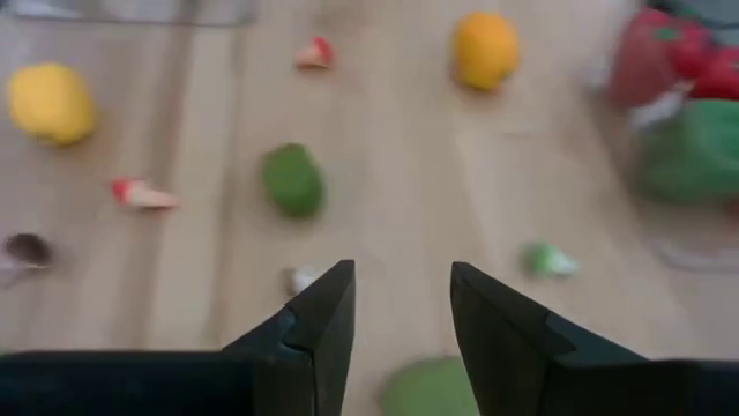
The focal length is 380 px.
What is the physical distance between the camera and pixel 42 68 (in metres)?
0.276

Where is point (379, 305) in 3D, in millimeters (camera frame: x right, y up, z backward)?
(4, -66, -259)

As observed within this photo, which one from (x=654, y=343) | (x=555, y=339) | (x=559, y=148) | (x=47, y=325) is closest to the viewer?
(x=555, y=339)

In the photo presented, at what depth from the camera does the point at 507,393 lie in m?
0.072

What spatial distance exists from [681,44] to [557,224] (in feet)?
0.608

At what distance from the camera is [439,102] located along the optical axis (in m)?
0.354

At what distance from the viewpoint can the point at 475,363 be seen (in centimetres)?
8.8

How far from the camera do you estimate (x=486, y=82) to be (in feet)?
1.132

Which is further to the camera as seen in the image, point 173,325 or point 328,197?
point 328,197

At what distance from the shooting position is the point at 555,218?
1.002 ft

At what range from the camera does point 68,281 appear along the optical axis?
247 mm

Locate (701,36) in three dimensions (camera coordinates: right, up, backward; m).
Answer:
(0.277, 0.146, -0.313)

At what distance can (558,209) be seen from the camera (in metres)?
0.310

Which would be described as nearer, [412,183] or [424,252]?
[424,252]

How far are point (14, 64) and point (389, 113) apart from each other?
0.335m

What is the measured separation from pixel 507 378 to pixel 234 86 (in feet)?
1.117

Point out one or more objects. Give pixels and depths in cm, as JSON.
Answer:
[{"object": "green lime", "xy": [433, 391], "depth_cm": 20.1}]

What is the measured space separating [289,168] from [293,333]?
20.9cm
